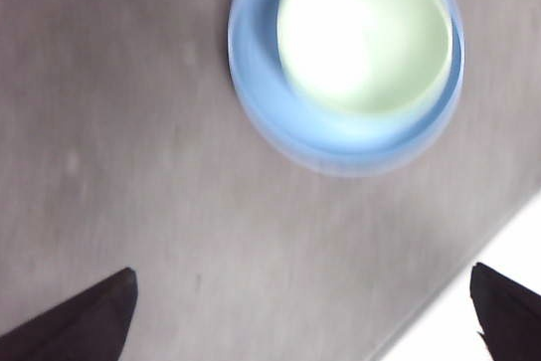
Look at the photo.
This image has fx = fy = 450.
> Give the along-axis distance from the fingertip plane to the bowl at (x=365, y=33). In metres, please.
0.304 m
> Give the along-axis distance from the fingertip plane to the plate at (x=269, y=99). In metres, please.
0.264 m
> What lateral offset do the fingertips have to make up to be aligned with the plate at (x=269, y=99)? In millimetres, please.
Left: 31 mm
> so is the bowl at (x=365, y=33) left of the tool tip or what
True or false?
False
